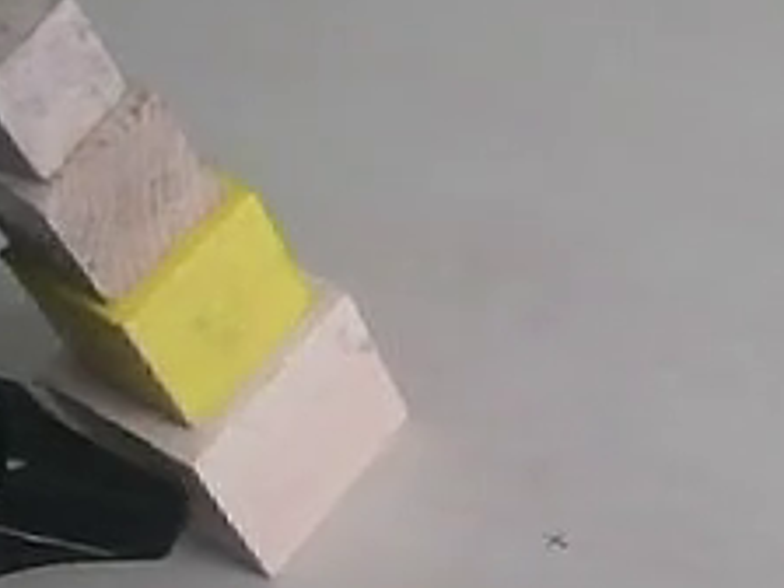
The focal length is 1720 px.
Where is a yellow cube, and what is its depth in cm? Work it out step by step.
Location: (197, 327)
Endpoints: (76, 352), (279, 235)
Span in the image = √((279 - 76)² + (352 - 235)²) = 234 px
True span ≈ 7.6 cm
Depth = focal length × true span / span in the image = 1720 × 7.6 / 234 = 55.9 cm
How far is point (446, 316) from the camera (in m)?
0.68
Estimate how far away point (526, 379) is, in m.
0.65
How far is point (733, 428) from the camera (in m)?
0.62
